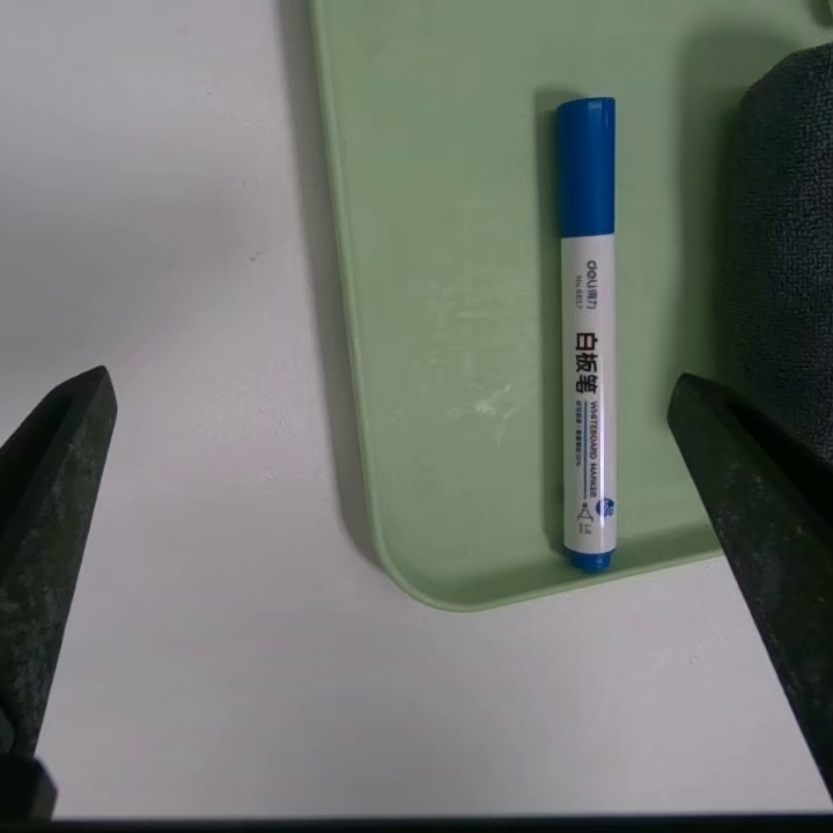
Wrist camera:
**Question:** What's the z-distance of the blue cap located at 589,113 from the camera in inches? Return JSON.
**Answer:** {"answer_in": 8.2}

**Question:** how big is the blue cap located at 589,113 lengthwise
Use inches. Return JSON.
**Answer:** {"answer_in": 1.5}

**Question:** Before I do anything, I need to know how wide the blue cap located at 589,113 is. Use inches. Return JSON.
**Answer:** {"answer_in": 0.6}

